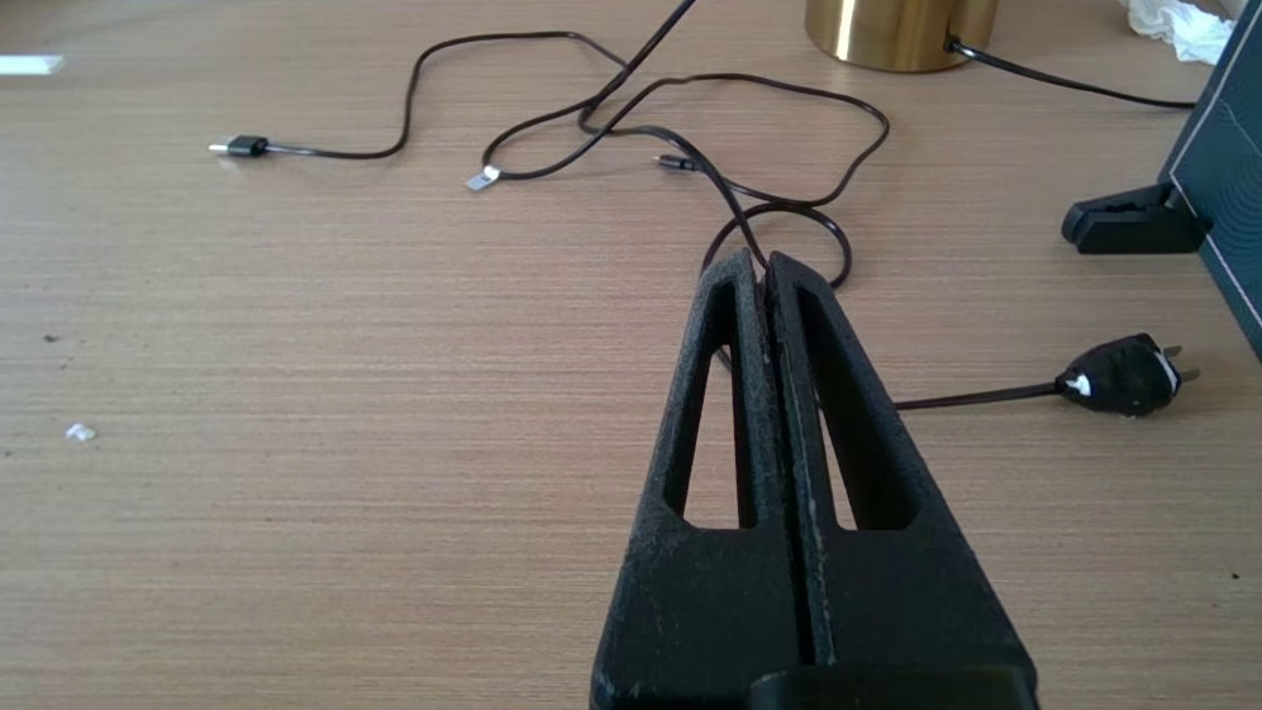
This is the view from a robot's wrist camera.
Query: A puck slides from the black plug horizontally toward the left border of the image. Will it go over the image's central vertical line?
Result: Yes.
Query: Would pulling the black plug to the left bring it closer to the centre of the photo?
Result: Yes.
